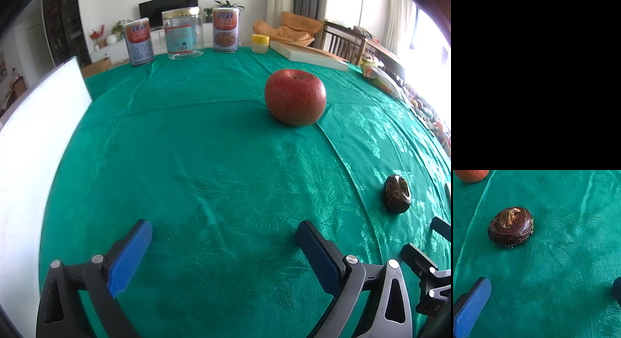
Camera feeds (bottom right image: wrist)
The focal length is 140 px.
1. Tell me how wide the small dark brown fruit at (x=510, y=226) is. (in m)
about 0.045m
2. How far into the scene is the small dark brown fruit at (x=510, y=226), counting from the camera (m)?
about 0.124m
